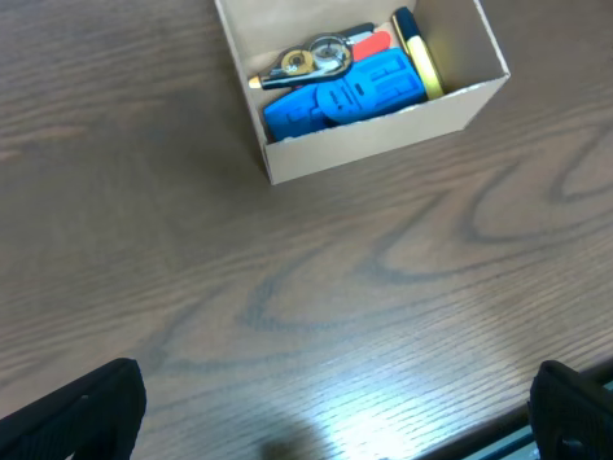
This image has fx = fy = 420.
Where does the yellow highlighter sit relative to the end effector, in its frame, along all three axes?
Getting the fingertips onto the yellow highlighter requires moving 69 millimeters right, 73 millimeters up and 373 millimeters forward.
